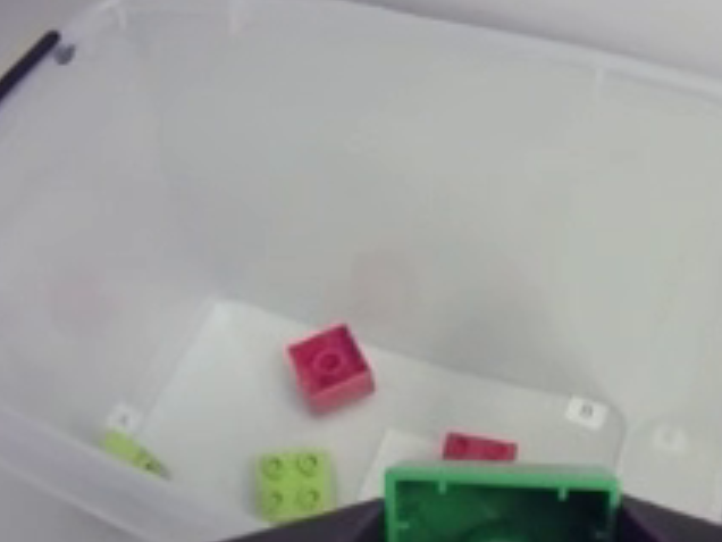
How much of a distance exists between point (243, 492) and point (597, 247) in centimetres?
19.6

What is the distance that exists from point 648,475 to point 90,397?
0.263m

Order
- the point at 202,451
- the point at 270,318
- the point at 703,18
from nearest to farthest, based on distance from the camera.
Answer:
the point at 202,451
the point at 270,318
the point at 703,18

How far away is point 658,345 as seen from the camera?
1.017 feet

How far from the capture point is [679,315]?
290 mm

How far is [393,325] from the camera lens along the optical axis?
1.235 feet

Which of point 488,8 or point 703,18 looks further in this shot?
point 488,8

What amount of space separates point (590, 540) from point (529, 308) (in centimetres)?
24.0

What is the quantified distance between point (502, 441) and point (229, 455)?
0.132 meters

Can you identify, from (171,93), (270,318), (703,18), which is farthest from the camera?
(703,18)

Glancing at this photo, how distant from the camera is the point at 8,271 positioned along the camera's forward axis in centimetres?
28.9

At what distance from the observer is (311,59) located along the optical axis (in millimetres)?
289

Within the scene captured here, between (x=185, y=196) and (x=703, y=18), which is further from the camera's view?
(x=703, y=18)

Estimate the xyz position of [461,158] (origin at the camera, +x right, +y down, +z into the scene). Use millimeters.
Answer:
(37, -42, 288)

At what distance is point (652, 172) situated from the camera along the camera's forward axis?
25.3cm

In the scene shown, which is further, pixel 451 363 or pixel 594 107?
pixel 451 363

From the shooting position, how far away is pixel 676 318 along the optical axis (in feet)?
0.964

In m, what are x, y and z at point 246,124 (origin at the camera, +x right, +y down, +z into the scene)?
(-0.049, -0.062, 0.324)

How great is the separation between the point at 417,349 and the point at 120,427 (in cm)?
15.4

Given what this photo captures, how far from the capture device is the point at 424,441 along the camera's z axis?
35.6 centimetres

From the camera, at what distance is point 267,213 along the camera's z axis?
0.357m

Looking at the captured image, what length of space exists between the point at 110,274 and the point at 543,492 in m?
0.290

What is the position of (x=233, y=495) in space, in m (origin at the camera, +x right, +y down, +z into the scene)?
(-0.062, 0.104, 0.351)
